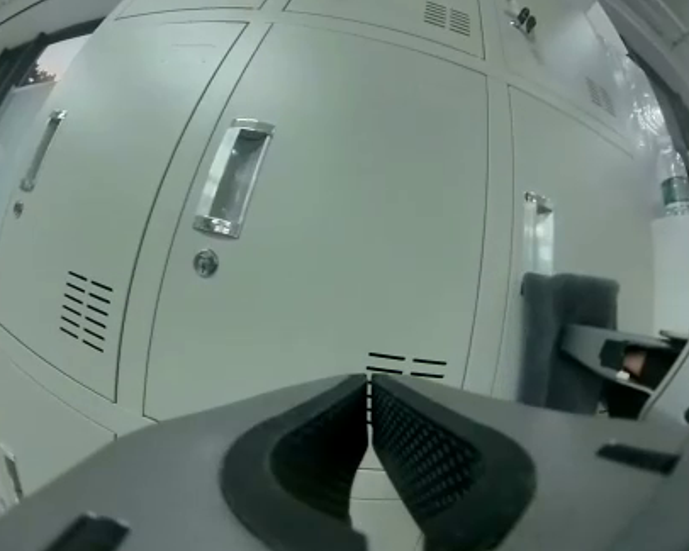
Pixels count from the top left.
(1) How far does the camera sit from the spot at pixel [333, 304]?
Solution: Maybe 19.6 centimetres.
(2) How far is the spot at pixel [324, 44] from me, looking through this camera?
Solution: Depth: 21.2 centimetres.
(3) distance camera the spot at pixel [299, 216]
Solution: Depth: 19.9 centimetres.
(4) How far does the spot at pixel [520, 50] lie from the point of view of this shot?
Solution: Looks like 23.3 centimetres.
